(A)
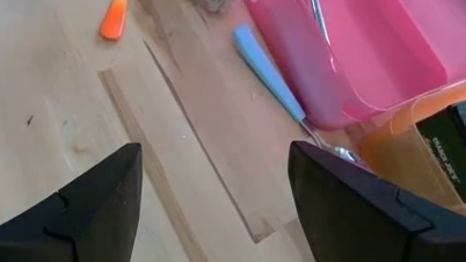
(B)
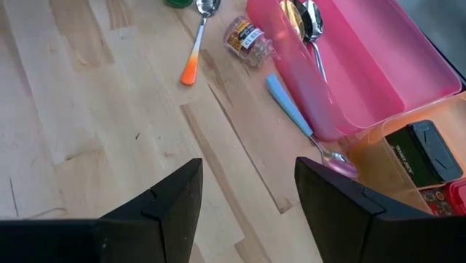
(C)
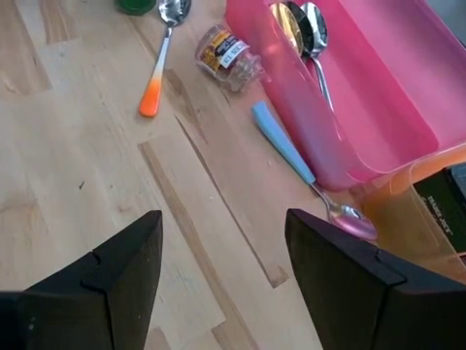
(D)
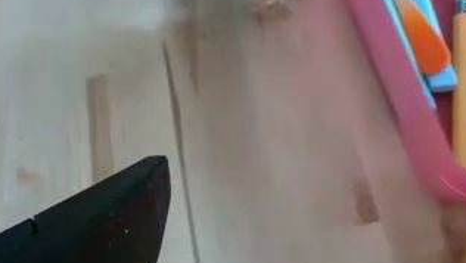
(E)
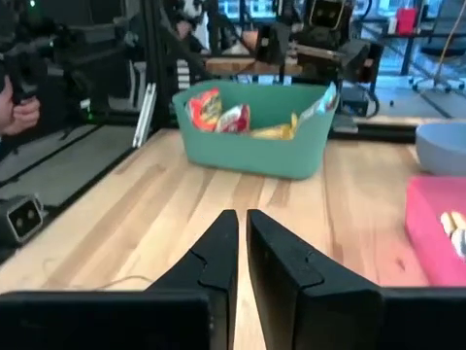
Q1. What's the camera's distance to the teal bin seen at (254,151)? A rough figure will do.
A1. ~52 cm

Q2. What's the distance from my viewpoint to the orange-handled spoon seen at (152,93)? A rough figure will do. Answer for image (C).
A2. ~28 cm

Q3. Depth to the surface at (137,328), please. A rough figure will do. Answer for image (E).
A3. ~4 cm

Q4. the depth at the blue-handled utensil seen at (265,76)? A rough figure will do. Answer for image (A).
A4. ~30 cm

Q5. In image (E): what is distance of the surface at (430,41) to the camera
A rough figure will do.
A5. ~414 cm

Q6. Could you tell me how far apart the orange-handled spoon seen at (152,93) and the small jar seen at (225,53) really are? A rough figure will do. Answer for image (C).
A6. ~8 cm

